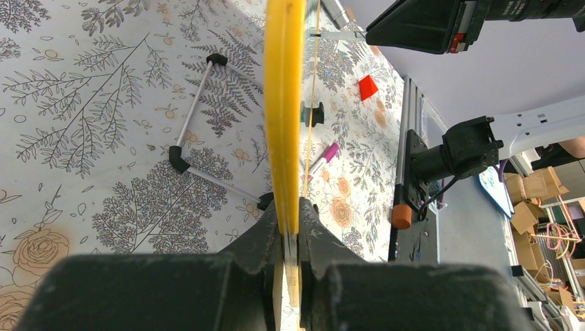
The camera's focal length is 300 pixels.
pixel (187, 176) or pixel (571, 267) nearer camera - Pixel (187, 176)
sensor-to-pixel (222, 96) distance - 332 mm
less depth (pixel (392, 221) vs pixel (308, 149)) - Pixel (308, 149)
pixel (405, 123) range from camera - 659 mm
depth reading for pixel (432, 252) - 522 mm
pixel (571, 267) distance from pixel (187, 176) - 4529 mm
